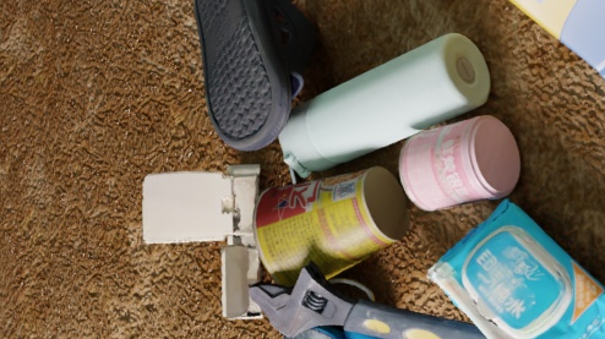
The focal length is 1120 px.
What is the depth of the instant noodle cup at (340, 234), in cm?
98.4
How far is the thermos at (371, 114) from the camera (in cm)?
96.8
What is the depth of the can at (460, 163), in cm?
90.5
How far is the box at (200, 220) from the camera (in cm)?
102.3
